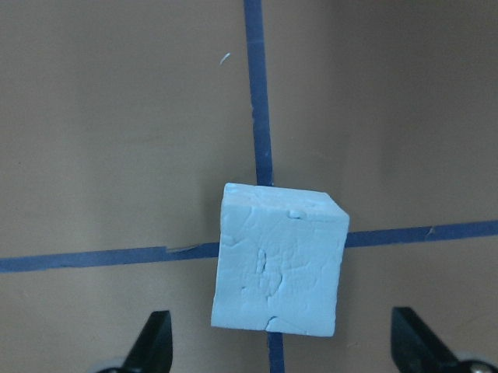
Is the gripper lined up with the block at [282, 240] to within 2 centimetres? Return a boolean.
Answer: False
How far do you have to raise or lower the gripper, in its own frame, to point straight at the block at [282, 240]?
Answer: Up by 3.3 centimetres
